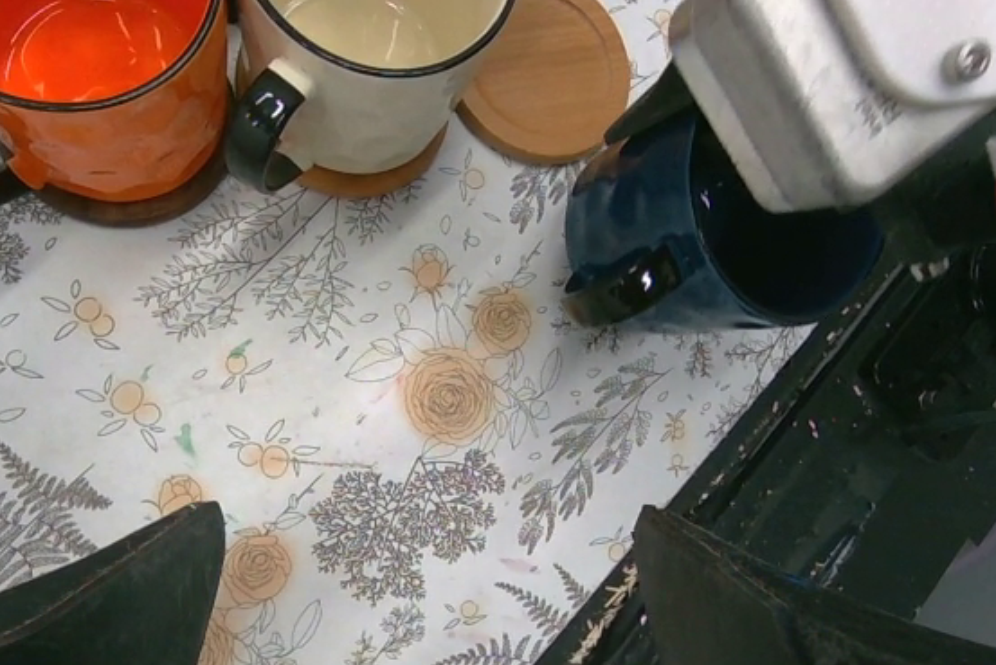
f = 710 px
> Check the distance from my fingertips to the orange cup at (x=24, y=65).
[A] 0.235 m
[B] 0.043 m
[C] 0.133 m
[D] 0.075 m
[A] 0.235 m
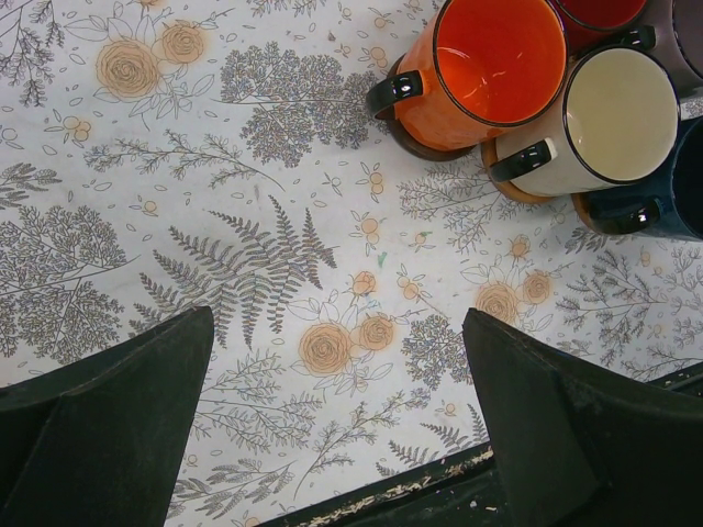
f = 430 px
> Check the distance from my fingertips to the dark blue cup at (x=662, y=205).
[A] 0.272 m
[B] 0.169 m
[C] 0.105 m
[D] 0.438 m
[A] 0.272 m
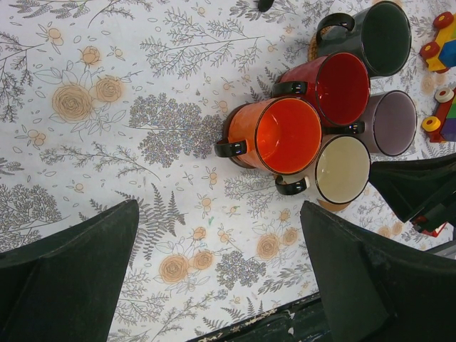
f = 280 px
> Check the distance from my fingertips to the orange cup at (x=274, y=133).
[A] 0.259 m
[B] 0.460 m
[A] 0.259 m
